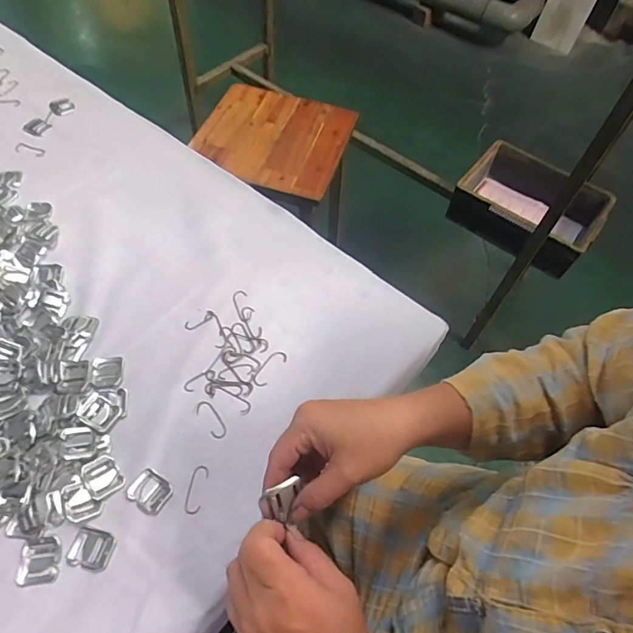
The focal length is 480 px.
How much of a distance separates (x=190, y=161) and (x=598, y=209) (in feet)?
3.34

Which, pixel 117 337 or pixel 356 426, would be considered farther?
pixel 117 337

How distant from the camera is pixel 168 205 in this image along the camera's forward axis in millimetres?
614

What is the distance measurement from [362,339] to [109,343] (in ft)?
0.91

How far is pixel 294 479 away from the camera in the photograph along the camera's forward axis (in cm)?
34.6

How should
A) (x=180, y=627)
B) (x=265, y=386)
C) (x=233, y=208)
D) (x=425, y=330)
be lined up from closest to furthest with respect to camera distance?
1. (x=180, y=627)
2. (x=265, y=386)
3. (x=425, y=330)
4. (x=233, y=208)

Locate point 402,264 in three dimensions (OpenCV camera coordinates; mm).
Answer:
(313, -189, 1738)

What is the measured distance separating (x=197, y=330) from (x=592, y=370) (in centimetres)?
38.1

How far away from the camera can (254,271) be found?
1.887 ft

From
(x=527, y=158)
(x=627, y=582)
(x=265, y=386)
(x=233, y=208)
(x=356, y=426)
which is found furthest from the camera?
(x=527, y=158)

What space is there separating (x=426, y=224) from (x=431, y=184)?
28.3cm

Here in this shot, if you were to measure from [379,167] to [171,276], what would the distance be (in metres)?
1.06

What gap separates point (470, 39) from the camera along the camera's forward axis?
7.612 ft

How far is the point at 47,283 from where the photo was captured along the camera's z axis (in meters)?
0.54

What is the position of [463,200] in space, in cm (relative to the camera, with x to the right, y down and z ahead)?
(35.2, -27.7, 114.2)

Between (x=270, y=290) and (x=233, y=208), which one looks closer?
(x=270, y=290)

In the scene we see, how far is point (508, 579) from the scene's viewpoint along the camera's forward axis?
0.29 m

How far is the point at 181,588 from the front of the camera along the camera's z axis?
1.307 feet

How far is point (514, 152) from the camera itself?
50.50 inches

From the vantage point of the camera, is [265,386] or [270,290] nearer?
[265,386]

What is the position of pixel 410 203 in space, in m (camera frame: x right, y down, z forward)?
(0.310, -0.374, 1.577)

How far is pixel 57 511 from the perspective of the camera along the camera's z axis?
0.42m

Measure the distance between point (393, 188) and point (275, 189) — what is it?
740 millimetres
